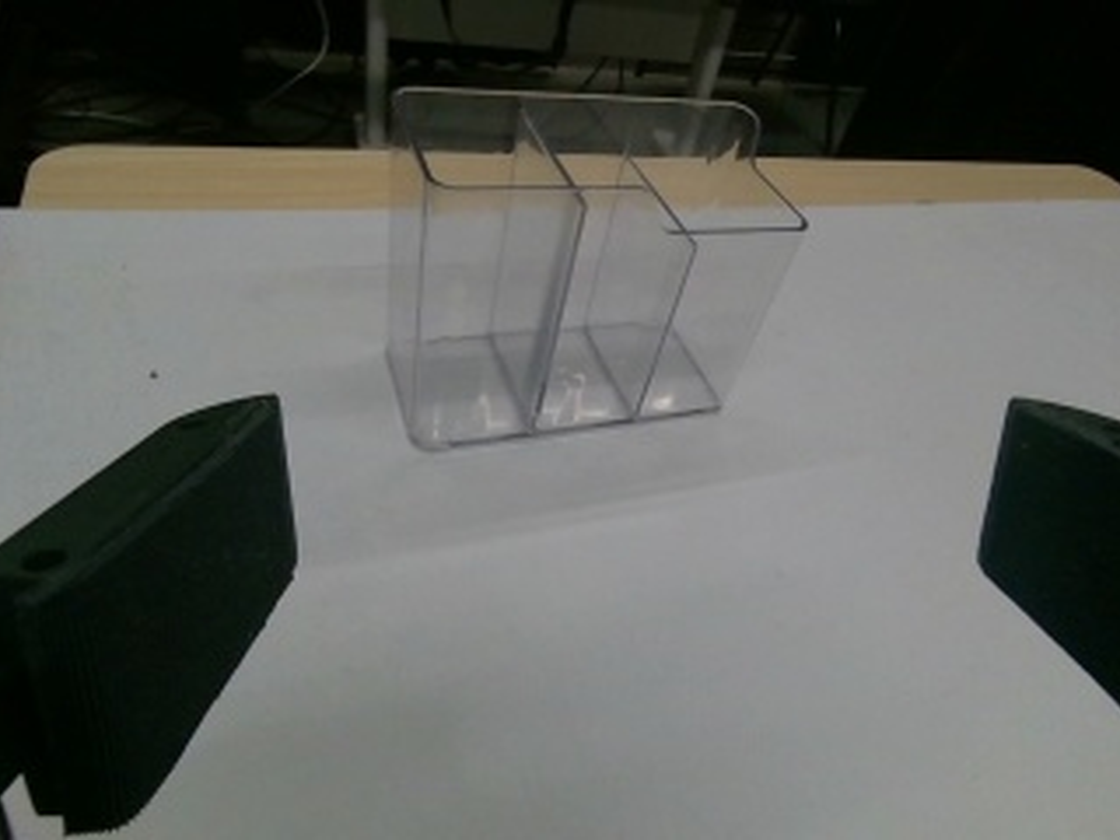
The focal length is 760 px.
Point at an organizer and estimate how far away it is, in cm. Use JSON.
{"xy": [596, 225], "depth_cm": 21.8}
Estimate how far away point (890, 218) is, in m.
0.467
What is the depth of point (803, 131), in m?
2.166
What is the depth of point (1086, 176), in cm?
64.8
